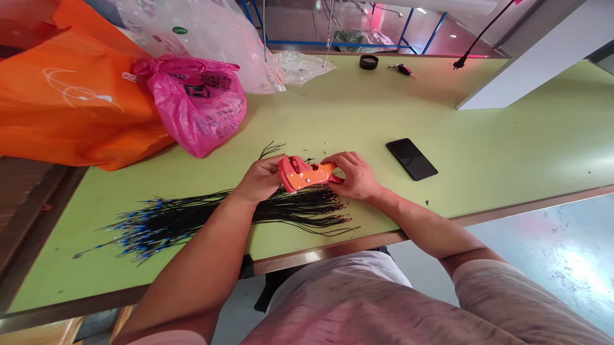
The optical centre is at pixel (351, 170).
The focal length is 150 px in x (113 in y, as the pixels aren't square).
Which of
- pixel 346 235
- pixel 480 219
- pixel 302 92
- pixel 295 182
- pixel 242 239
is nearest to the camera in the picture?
pixel 295 182

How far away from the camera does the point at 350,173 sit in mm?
278

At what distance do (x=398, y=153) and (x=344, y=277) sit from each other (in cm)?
39.4

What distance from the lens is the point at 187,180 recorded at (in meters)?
0.47

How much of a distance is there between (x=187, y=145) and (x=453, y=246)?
591mm

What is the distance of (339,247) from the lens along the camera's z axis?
31.0cm

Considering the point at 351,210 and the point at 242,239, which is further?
the point at 351,210

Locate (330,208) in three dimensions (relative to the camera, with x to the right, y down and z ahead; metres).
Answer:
(-0.046, 0.111, 0.337)

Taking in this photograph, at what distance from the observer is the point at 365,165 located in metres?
0.30

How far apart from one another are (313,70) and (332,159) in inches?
22.28

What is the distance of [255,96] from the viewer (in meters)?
0.49

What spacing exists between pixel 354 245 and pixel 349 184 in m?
0.17

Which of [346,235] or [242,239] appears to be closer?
[242,239]

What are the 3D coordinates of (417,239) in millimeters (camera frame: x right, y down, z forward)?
(128, 173, 292)

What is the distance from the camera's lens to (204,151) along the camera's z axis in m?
0.35

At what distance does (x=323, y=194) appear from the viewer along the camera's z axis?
1.156ft

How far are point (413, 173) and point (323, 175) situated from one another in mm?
261

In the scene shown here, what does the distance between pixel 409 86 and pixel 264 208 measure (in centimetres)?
76.4

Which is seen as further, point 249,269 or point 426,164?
point 426,164

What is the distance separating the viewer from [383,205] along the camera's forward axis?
29.3 cm

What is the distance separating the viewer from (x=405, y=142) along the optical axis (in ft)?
1.48

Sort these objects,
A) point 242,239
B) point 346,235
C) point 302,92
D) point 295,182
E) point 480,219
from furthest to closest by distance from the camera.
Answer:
point 302,92
point 480,219
point 346,235
point 242,239
point 295,182

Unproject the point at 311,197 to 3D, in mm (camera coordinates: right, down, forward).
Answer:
(-90, 81, 348)
